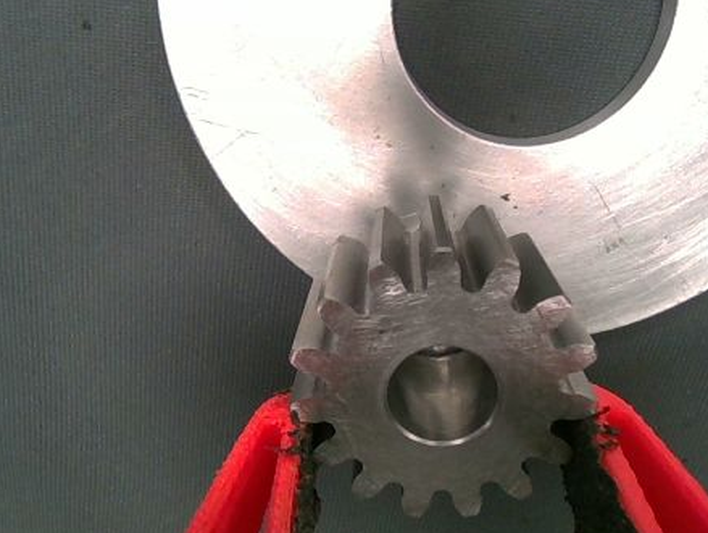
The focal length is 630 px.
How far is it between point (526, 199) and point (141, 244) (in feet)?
0.277

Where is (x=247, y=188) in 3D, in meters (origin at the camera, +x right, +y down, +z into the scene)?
(-0.021, -0.016, 0.125)

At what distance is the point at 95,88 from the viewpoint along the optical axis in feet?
0.422

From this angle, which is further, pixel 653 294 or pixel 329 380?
pixel 653 294

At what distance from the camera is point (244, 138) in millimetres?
121

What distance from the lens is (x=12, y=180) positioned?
138 millimetres

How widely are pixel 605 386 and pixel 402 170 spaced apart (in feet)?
0.239

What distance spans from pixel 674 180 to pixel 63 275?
13.4cm

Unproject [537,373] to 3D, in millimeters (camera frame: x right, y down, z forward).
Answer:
(24, 14, 79)

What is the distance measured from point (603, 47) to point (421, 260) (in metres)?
0.066

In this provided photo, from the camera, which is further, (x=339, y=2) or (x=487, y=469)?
(x=339, y=2)

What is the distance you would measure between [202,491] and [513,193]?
0.113 metres

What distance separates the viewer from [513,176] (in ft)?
0.394

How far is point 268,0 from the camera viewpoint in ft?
0.365

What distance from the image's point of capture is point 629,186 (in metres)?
0.119

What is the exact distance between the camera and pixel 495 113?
0.401 ft

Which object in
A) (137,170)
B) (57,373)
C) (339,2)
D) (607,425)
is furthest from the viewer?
(57,373)

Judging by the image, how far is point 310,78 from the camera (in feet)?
0.380

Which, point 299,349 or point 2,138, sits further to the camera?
point 2,138

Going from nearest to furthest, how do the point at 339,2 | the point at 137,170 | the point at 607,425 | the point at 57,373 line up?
the point at 607,425 < the point at 339,2 < the point at 137,170 < the point at 57,373

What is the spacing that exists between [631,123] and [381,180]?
4.9 centimetres

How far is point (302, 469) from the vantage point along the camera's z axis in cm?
7.7

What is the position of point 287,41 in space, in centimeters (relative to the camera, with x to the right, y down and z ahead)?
(-1.2, -4.1, 11.4)
